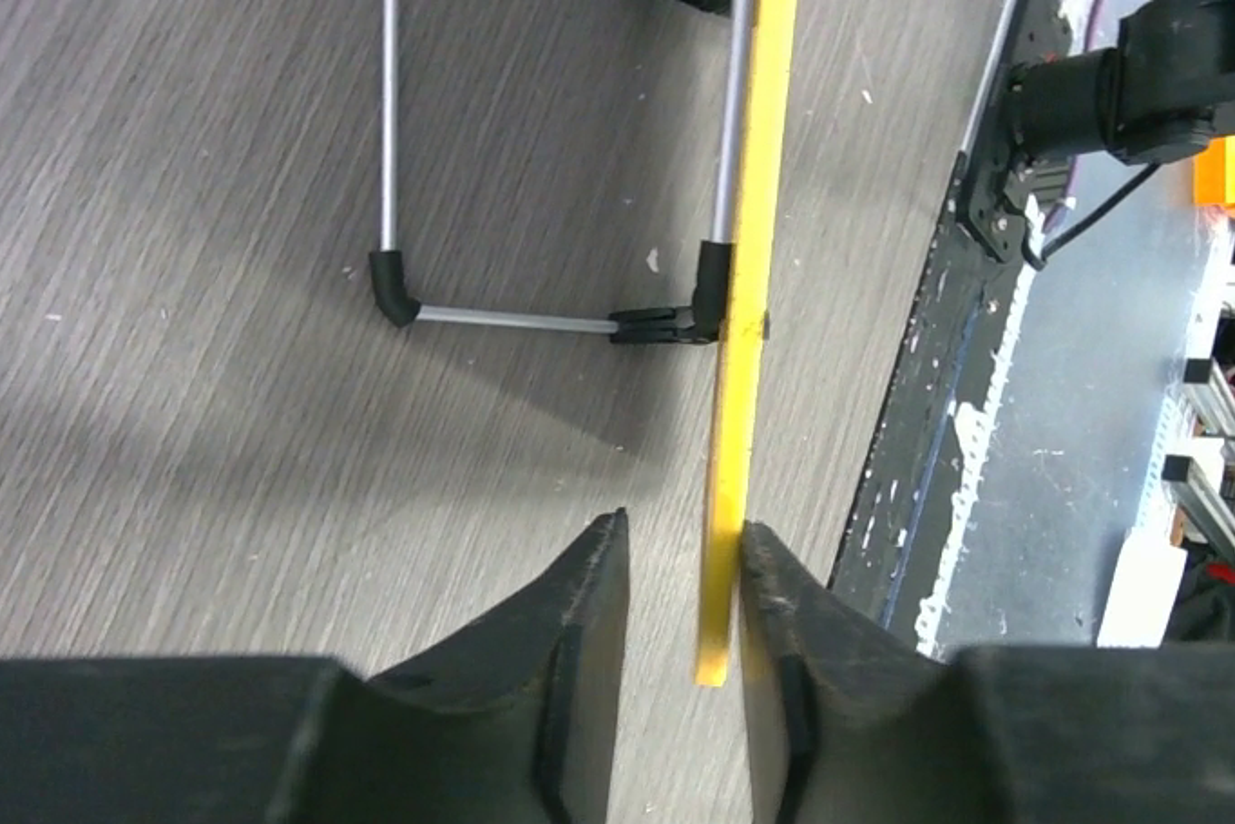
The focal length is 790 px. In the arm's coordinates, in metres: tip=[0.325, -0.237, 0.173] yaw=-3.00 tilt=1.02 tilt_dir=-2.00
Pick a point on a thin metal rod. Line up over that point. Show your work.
Thin metal rod: pixel (390, 234)
Spot straight below the gripper: (379, 466)
Gap right in the image ≈ 0.003 m
Gap up in the image ≈ 0.078 m
Image right, in the arm's axes = (cos(yaw), sin(yaw)) = (cos(-3.00), sin(-3.00)) = (-0.990, -0.141)
Image up, in the arm's axes = (-sin(yaw), cos(yaw)) = (0.141, -0.990)
Move = gap right · image right + gap up · image up = 0.003 · (-0.990, -0.141) + 0.078 · (0.141, -0.990) = (0.008, -0.078) m
Target = tip + move = (0.325, -0.237) + (0.008, -0.078) = (0.333, -0.315) m
Distance to move = √(0.008² + (-0.078)²) = 0.078 m
Lined up before moving (within 0.02 m)? 0.078 ≥ 0.02, so no
